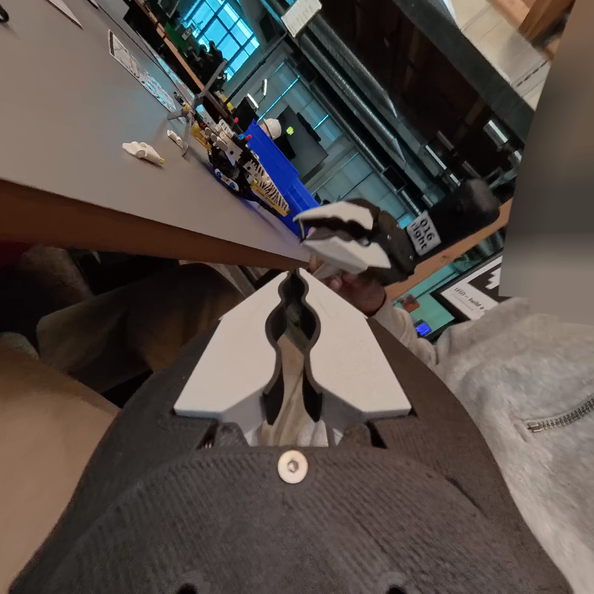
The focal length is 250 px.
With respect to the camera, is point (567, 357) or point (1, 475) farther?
point (567, 357)

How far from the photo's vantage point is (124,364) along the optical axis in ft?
1.12

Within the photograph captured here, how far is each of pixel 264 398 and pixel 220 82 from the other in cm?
320.6

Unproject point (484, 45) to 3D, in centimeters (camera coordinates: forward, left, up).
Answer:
(203.5, -153.2, 205.8)

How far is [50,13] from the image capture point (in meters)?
0.23

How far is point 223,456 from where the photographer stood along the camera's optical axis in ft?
0.17

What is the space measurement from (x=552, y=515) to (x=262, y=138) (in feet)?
2.56

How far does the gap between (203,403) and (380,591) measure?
4.9cm

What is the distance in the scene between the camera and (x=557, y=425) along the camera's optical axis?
17.7 cm

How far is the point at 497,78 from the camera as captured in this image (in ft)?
6.83

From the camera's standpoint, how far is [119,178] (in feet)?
0.49

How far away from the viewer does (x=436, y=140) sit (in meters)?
4.11

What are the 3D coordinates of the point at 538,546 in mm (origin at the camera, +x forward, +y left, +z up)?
(44, -42, -44)

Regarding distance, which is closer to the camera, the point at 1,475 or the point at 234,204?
the point at 1,475

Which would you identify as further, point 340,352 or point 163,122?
point 163,122

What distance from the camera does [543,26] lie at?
2.13 metres

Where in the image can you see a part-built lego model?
[238, 157]

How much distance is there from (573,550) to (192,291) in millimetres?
450
